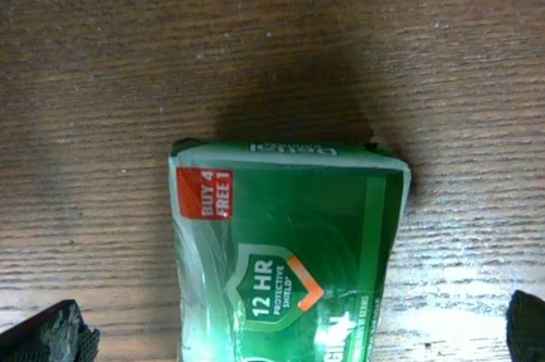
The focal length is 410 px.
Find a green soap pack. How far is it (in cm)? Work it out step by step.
Pixel: (288, 208)
Edge pixels: (179, 270), (384, 270)
Apparent size = 384 − 179 = 205 px
Real size ≈ 4.8 cm
Distance from the camera = focal length × real size / apparent size = 410 × 4.8 / 205 = 9.6 cm
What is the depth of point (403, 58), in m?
0.11
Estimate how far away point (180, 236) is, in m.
0.09
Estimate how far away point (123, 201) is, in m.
0.12
